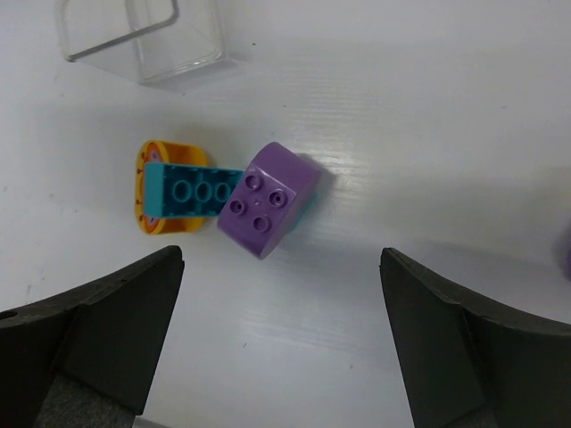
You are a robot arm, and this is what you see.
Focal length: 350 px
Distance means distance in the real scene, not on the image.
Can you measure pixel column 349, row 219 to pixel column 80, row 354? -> Around 17.8 centimeters, point to point.
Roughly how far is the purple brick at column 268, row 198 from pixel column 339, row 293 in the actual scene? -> roughly 9.4 centimeters
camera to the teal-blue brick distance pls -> About 21.1 centimeters.
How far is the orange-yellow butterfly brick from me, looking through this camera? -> I'd say 23.7 centimeters.
